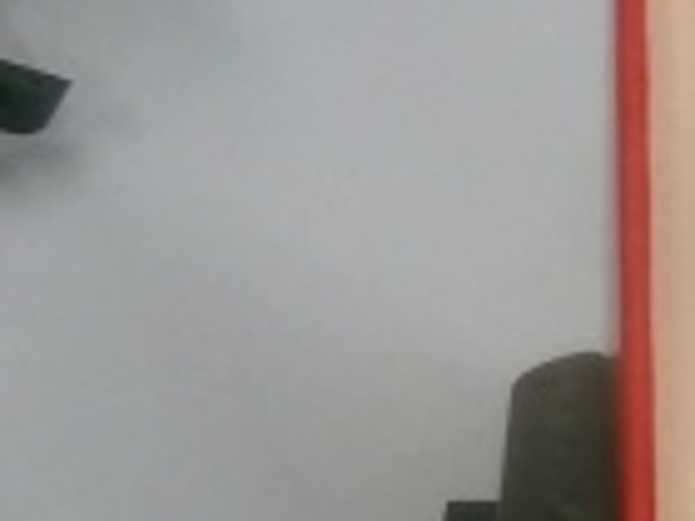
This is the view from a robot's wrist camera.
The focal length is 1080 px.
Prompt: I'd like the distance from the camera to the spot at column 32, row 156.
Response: 394 millimetres

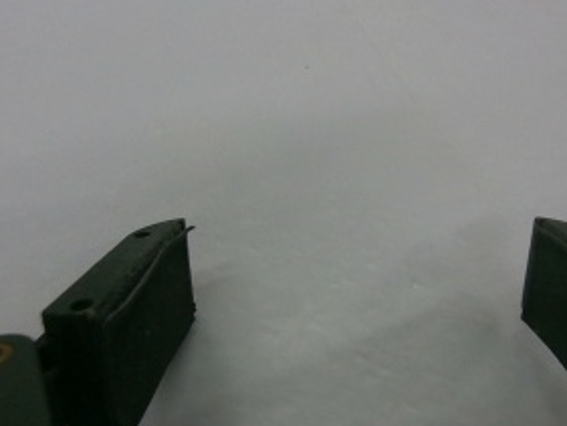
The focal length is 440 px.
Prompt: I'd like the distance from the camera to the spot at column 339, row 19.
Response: 163 millimetres

